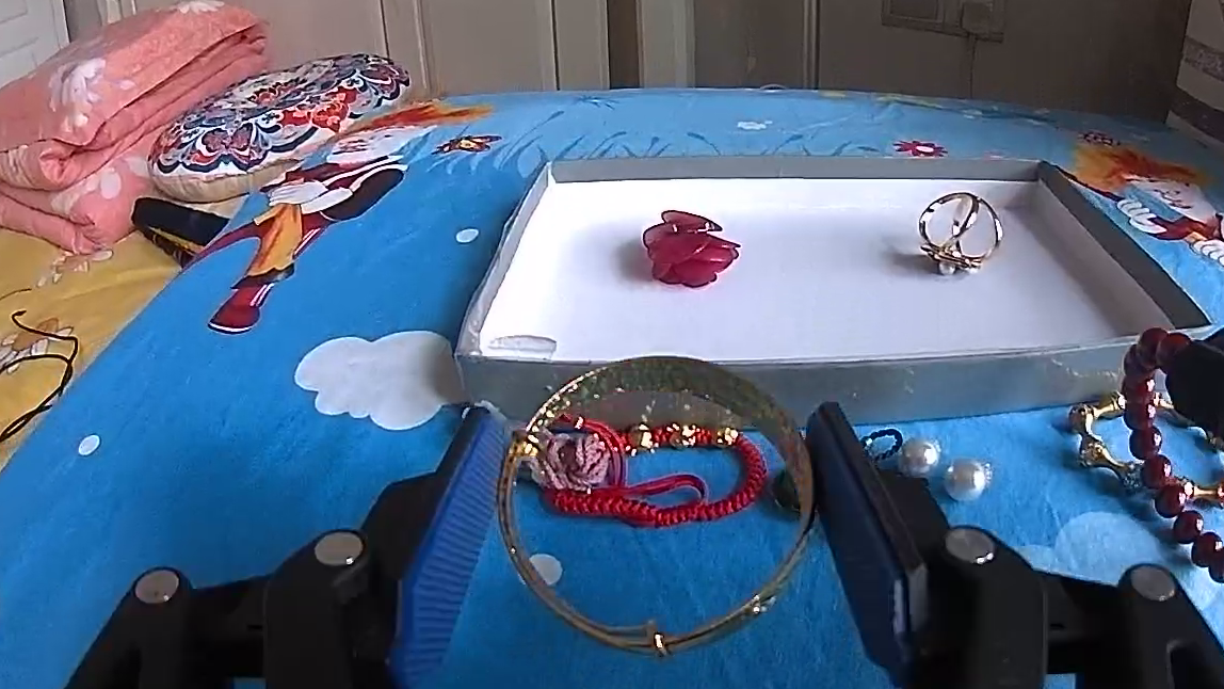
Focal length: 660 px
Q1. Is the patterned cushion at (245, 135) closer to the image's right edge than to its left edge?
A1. No

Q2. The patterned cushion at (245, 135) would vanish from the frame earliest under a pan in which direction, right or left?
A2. Right

